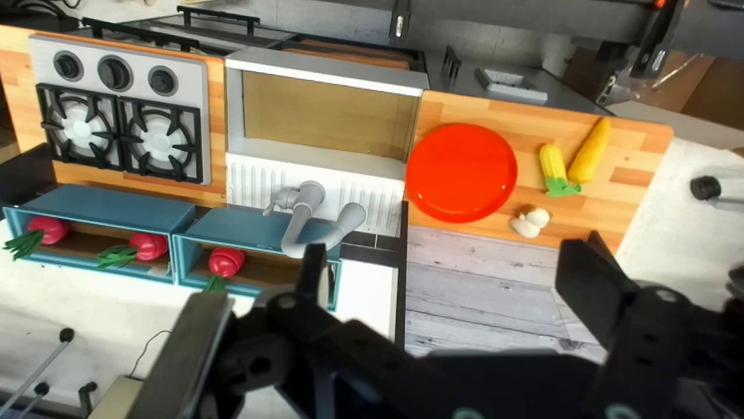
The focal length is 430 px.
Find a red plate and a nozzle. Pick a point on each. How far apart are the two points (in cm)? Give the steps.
Red plate: at (461, 171), depth ≈ 71.0 cm
Nozzle: at (350, 219), depth ≈ 71.5 cm
Difference across the image ≈ 20.2 cm
Depth difference = 71.5 − 71.0 = 0.5 cm
Total distance = √(difference across the image² + depth difference²) = √(20.2² + 0.5²) = 20.2 cm
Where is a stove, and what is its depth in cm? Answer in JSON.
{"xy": [120, 111], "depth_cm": 72.8}
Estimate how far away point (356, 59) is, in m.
0.874
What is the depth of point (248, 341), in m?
0.109
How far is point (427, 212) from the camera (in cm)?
73.8
